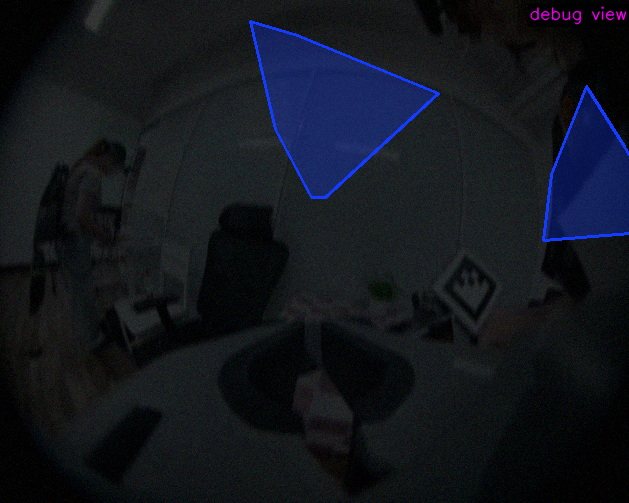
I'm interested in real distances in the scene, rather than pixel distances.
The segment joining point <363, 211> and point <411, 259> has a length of 37.8 centimeters.
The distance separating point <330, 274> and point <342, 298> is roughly 15.0 centimeters.
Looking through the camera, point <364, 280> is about 78.0 centimeters away.
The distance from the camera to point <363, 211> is 77.1 centimeters.
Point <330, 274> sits 81.0 centimeters from the camera.
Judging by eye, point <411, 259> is 73.3 centimeters from the camera.
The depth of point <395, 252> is 74.8 centimeters.
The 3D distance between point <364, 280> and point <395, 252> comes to 22.9 centimeters.
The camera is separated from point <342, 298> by 80.1 centimeters.
